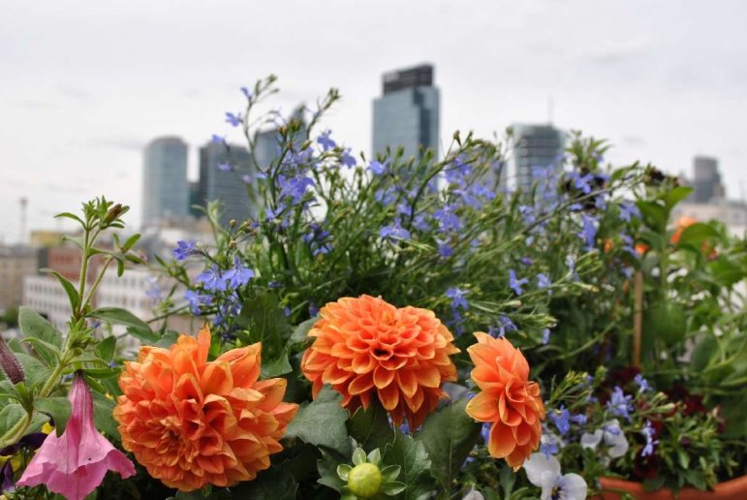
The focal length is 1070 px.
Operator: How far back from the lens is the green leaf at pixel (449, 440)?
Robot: Somewhere near 0.664 m.
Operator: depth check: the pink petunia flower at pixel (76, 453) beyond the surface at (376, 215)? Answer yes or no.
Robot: no
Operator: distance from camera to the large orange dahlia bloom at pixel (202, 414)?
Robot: 0.592 m.
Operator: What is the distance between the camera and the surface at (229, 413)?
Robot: It's roughly 0.594 m from the lens.
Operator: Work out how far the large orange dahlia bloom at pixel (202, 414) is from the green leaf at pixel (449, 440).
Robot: It's about 0.161 m.
